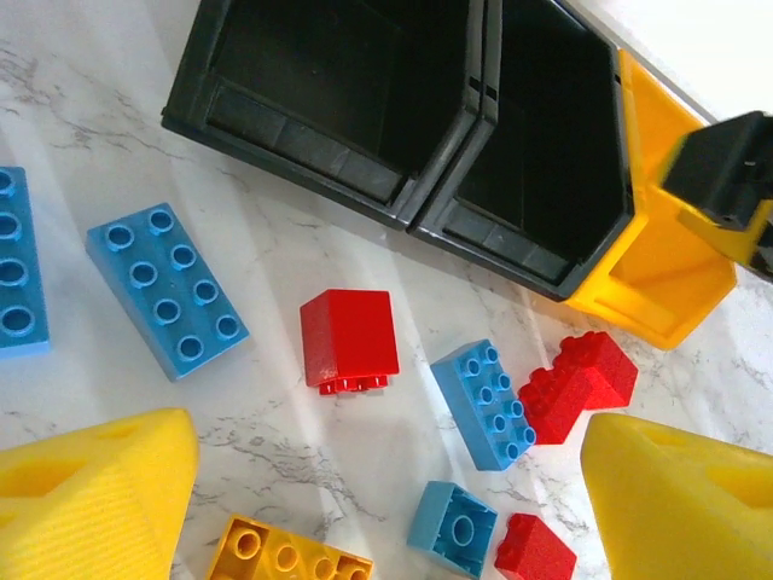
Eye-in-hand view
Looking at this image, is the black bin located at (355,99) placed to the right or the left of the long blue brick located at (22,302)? Right.
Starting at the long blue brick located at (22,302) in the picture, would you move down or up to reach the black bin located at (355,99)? Up.
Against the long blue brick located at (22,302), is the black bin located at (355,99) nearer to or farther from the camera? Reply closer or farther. Farther.
